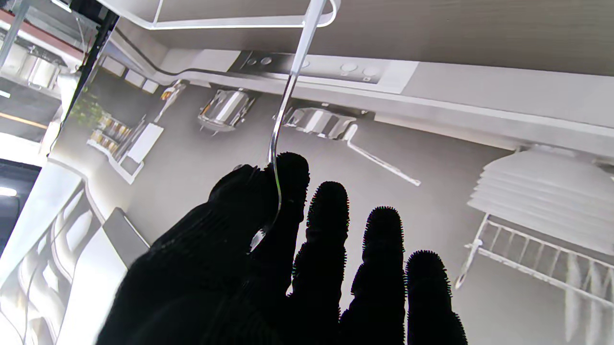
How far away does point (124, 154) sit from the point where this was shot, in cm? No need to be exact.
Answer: It's about 65 centimeters away.
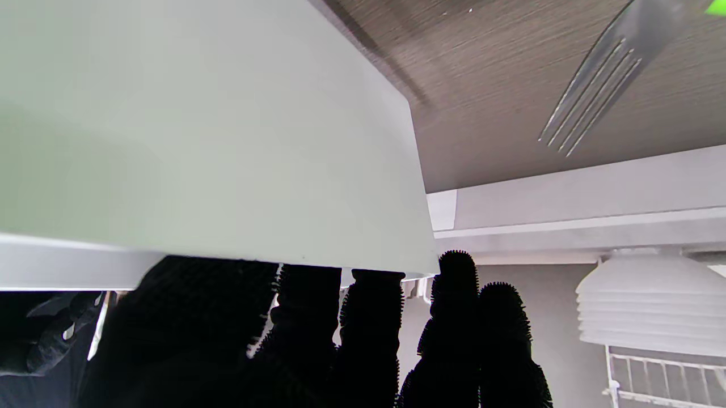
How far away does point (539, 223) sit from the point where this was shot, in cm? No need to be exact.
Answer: It's about 33 centimeters away.
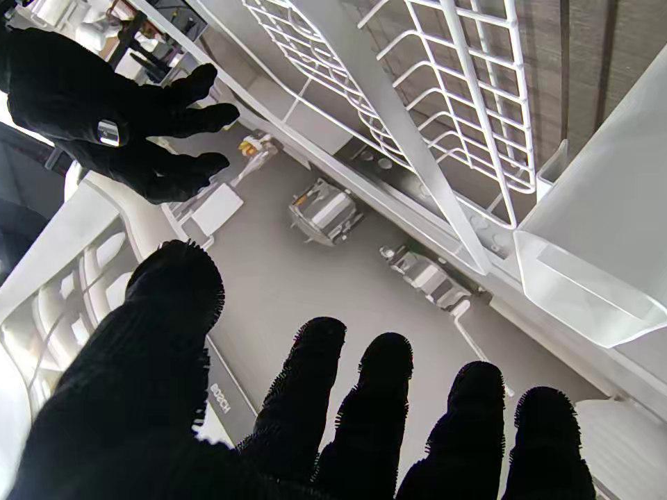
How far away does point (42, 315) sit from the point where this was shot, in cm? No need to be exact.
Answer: It's about 87 centimeters away.
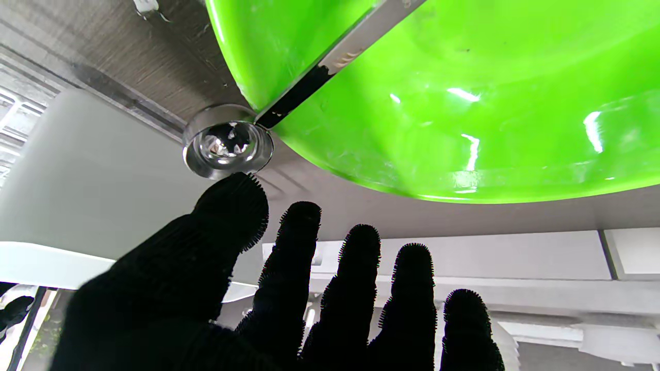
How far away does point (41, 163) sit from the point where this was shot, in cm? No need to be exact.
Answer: It's about 13 centimeters away.
